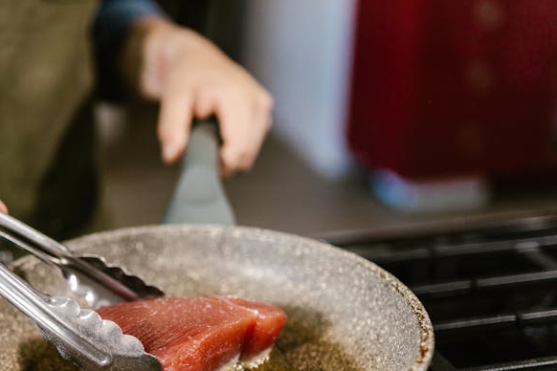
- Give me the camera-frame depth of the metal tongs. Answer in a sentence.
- The photo places the metal tongs at a depth of 575 millimeters.
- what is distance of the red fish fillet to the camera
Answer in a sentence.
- Relative to the camera, the red fish fillet sits at a depth of 597 millimeters.
